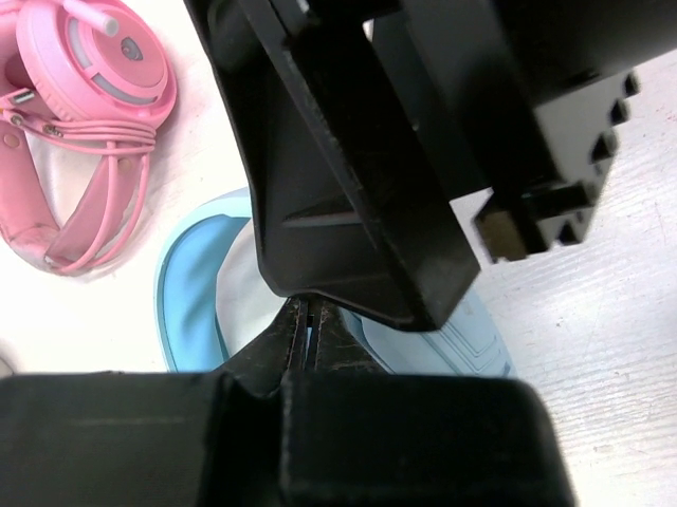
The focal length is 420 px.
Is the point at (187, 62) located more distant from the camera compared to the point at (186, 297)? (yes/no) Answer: yes
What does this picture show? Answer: Black gripper parts cover much of a view of a pale surface, with a light blue object behind them and a headset with a bundled cable at the upper left.
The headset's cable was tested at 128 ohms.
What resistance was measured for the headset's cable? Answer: The headset's cable was measured at 128 ohms.
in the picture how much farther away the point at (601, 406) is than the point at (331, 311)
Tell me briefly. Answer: My estimate is 0.089 m.
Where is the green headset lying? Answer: The headset is pink, at the upper left.
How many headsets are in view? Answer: One.
